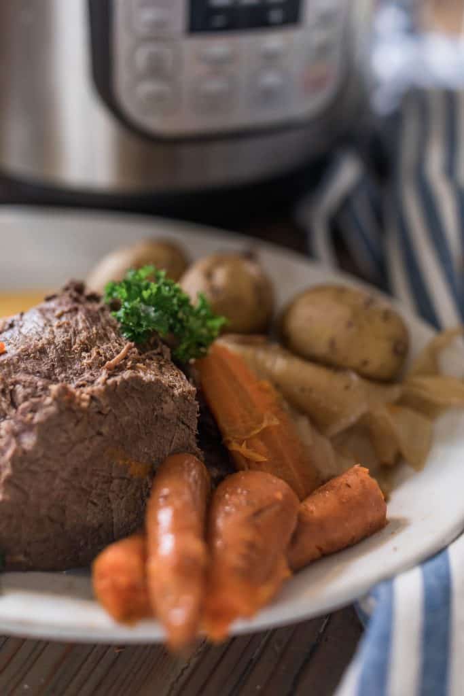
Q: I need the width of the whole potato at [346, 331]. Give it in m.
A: About 0.037 m
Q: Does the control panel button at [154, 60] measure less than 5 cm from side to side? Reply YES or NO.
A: YES
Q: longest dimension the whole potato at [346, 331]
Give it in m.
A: About 0.061 m
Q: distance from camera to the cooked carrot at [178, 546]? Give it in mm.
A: About 424 mm
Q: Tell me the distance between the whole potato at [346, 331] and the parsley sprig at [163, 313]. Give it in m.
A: About 0.104 m
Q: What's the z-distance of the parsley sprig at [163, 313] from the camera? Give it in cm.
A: About 50.5 cm
